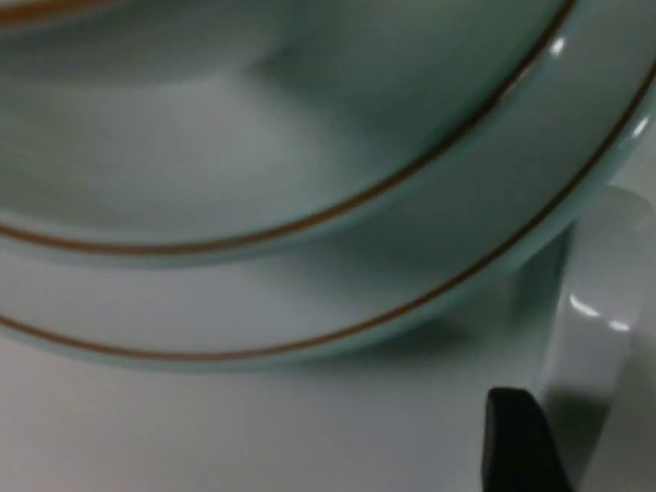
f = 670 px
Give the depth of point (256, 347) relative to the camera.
Around 13.8 cm

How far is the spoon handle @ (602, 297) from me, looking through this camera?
Around 13.6 cm

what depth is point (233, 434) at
Around 15.0 cm

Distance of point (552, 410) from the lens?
Around 14.0 cm

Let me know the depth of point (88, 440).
Around 15.3 cm

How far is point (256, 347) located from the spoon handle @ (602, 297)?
Around 7.3 cm

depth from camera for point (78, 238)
Around 13.5 cm

